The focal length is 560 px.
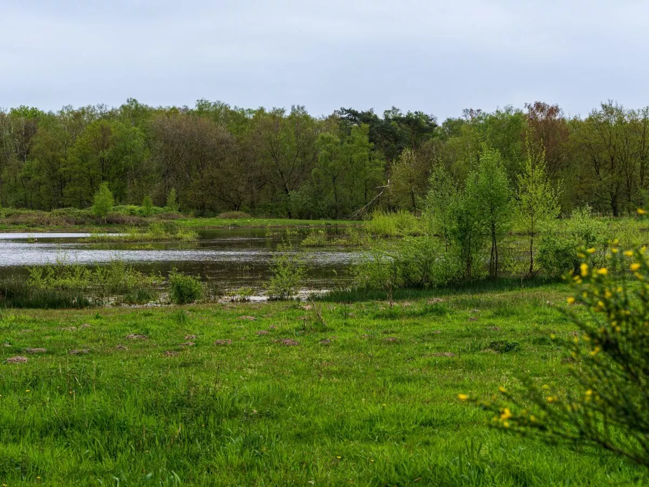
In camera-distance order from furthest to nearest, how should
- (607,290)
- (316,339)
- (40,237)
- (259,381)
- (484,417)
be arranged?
(40,237) > (316,339) > (259,381) > (484,417) > (607,290)

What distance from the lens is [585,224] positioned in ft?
82.6

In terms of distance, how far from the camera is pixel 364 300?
20588mm

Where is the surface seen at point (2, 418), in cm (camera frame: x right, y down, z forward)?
(-359, 195, 612)

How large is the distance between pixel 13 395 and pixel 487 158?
21143 mm

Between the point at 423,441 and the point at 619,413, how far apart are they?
11.7 ft

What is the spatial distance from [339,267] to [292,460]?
95.2 ft

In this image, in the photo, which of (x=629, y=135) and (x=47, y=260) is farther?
(x=629, y=135)

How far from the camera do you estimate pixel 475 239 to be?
80.1 feet

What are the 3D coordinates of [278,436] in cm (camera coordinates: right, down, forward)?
(-50, 207, 598)

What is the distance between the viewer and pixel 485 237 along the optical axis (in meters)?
24.9

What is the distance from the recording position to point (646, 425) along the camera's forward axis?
2.58 meters

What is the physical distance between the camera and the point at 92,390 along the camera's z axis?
7.08 m

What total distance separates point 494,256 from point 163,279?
53.8ft

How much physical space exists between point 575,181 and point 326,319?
65230 mm

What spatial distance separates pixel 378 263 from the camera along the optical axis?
24.4 meters

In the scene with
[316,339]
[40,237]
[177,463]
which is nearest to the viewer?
[177,463]

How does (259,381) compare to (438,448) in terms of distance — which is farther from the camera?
(259,381)

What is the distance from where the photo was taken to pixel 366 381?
8.37 m

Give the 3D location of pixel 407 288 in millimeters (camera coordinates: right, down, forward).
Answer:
(3499, 1889, 23842)

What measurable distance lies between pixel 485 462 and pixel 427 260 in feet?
62.8

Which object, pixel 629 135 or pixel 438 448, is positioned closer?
pixel 438 448

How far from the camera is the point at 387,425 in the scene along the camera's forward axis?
6.36m
